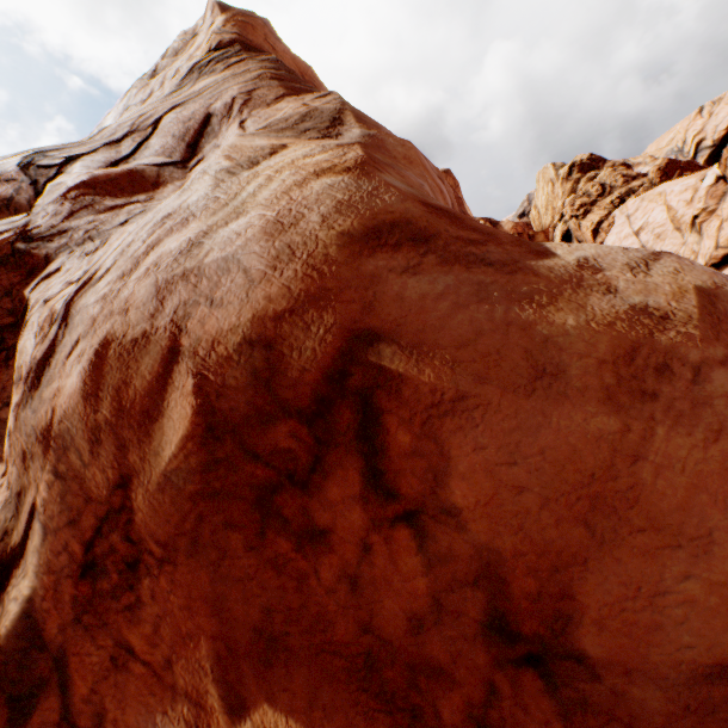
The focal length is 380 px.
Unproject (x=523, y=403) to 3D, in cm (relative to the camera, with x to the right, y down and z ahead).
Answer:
(125, 31, 297)

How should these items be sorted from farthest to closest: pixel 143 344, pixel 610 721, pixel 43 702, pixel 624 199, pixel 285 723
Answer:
pixel 624 199
pixel 43 702
pixel 143 344
pixel 285 723
pixel 610 721

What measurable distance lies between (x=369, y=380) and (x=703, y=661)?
325cm

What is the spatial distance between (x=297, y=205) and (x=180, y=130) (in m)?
8.37

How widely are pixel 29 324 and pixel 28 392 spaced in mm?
1372

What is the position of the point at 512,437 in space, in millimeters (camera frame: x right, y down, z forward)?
(1178, 581, 3012)

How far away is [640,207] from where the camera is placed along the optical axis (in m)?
38.0

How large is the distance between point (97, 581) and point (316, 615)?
308 cm

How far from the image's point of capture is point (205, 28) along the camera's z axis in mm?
14938

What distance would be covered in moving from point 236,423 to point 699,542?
152 inches

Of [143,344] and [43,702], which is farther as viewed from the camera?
[43,702]

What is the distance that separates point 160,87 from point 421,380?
54.2 feet

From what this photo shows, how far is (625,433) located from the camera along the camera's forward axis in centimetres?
286

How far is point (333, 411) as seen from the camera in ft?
11.1

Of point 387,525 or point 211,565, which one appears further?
point 211,565

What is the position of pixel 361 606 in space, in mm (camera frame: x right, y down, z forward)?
(-25, 2195, 3466)

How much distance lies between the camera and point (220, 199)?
5.15 metres

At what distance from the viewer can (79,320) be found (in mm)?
5456

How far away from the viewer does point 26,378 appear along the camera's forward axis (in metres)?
6.06

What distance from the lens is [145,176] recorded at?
30.2 ft

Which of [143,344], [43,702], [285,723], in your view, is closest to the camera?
[285,723]

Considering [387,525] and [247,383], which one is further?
[247,383]

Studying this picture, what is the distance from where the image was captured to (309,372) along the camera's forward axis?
11.2ft
